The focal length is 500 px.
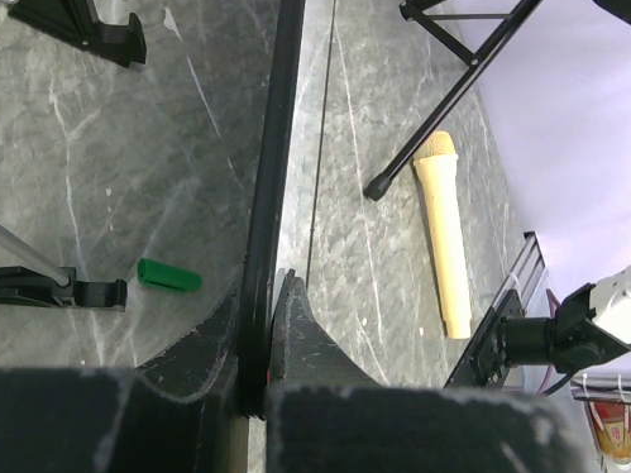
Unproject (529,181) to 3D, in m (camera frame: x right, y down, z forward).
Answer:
(0.371, -0.096, 0.880)

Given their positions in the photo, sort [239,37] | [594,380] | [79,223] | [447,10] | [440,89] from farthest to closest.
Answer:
[594,380], [447,10], [440,89], [239,37], [79,223]

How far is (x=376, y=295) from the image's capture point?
18.85 inches

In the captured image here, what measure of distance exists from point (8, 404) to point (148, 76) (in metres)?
0.316

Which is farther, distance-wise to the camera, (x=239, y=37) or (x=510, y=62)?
(x=510, y=62)

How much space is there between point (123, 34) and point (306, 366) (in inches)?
10.18

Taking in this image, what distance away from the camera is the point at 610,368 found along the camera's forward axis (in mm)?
918

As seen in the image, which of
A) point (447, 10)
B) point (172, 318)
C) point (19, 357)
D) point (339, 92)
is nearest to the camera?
point (19, 357)

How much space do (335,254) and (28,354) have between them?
0.864ft

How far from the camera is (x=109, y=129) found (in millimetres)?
285

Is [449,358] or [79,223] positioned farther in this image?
[449,358]

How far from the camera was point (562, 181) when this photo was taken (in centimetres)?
85.3

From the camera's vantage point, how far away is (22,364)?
0.752ft

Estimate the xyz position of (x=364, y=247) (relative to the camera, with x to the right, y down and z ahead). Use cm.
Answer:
(4.7, 1.0, 47.8)

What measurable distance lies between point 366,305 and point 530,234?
555 mm

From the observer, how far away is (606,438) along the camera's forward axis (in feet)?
3.211

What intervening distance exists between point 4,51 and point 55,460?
28.1 cm

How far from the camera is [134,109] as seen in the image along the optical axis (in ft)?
0.988

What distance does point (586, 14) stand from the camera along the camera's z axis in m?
0.744

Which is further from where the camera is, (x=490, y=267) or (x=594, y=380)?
(x=594, y=380)

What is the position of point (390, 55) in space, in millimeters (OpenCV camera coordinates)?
(88, -214, 586)

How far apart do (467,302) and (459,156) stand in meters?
0.233

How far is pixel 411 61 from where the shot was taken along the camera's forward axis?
2.072ft
